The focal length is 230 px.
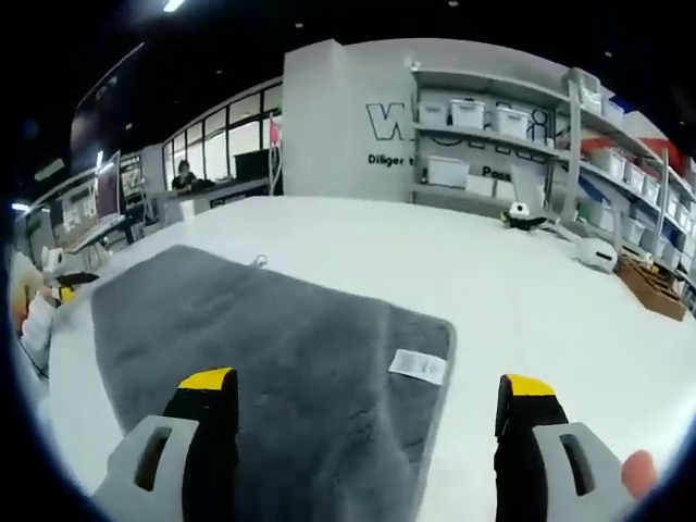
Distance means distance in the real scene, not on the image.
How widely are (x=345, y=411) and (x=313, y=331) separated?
10.5 centimetres

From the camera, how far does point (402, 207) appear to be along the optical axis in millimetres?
843

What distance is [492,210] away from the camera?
6.764 ft

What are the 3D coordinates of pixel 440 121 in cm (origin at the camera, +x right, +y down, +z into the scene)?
(70.0, -131.9, 160.2)

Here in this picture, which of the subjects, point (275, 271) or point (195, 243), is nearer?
point (275, 271)

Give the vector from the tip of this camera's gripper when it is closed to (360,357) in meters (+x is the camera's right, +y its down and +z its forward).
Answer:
(-0.011, 0.027, 0.084)

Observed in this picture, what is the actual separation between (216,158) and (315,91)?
2993 mm

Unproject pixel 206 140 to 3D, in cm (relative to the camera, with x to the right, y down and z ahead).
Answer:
(-345.1, -294.2, 363.9)

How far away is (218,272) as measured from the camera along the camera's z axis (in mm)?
362

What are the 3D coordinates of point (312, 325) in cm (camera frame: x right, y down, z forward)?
(-5.4, 6.0, 25.2)

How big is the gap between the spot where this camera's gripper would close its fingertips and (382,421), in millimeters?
62

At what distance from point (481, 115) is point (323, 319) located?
1.910 meters

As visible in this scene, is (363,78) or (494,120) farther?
(363,78)

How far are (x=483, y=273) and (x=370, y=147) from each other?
2.438 metres

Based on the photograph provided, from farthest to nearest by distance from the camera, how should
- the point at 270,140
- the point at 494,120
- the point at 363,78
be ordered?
the point at 270,140 > the point at 363,78 > the point at 494,120

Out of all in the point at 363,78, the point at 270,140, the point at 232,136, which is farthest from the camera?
the point at 232,136

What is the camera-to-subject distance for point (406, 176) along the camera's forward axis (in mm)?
2359

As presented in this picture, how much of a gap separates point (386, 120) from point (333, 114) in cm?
64.4

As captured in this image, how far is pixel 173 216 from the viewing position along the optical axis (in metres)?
2.164

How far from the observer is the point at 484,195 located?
1.755m

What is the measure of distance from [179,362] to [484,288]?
43.1 centimetres

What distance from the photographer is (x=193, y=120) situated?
11.181ft

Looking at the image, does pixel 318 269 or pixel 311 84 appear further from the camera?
pixel 311 84

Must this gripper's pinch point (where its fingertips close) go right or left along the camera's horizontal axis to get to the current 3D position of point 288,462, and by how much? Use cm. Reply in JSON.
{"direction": "left", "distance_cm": 6.1}

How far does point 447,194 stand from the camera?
6.024ft

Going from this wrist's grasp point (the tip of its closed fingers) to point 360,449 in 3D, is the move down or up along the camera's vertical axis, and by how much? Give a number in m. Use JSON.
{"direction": "down", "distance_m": 0.070}

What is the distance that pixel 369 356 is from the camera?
21.3cm
